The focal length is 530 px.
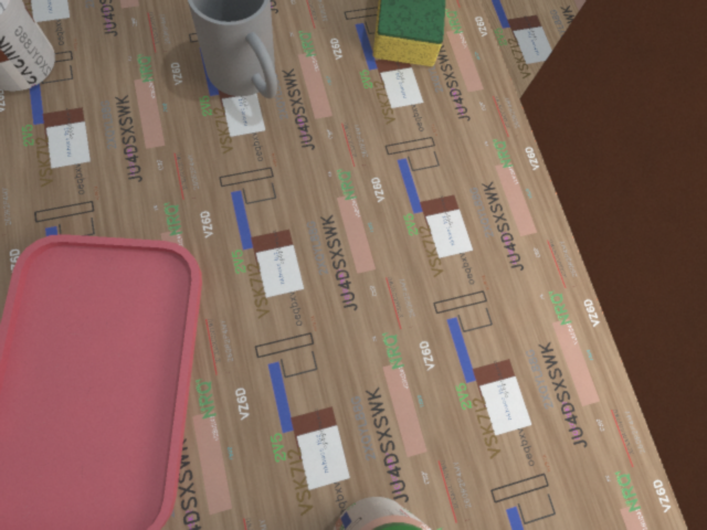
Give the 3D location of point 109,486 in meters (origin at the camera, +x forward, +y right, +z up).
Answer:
(0.404, -0.186, -0.169)

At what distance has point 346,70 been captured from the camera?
0.535m

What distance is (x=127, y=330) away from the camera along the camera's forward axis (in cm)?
43.8

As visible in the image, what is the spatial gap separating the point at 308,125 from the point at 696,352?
2.361ft

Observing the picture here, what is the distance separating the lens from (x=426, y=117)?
529 millimetres

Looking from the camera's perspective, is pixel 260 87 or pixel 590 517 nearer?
pixel 590 517

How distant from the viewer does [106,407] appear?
419 millimetres

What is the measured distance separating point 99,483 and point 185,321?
136mm

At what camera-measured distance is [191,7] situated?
0.424 metres

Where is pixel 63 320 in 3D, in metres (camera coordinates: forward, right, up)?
(0.435, -0.239, -0.046)

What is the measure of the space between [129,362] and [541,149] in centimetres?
96.9

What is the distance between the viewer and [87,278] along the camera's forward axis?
0.447 metres

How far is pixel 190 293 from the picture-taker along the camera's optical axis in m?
0.442

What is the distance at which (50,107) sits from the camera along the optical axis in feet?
1.615

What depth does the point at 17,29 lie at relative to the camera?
1.442 feet

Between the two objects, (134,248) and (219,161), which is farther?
(219,161)

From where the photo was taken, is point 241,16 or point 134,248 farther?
point 241,16

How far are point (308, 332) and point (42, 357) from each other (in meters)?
0.215

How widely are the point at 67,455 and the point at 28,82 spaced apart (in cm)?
33.3

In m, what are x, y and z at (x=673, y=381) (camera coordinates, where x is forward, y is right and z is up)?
(0.896, 0.543, -0.198)

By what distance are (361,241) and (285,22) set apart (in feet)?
0.817
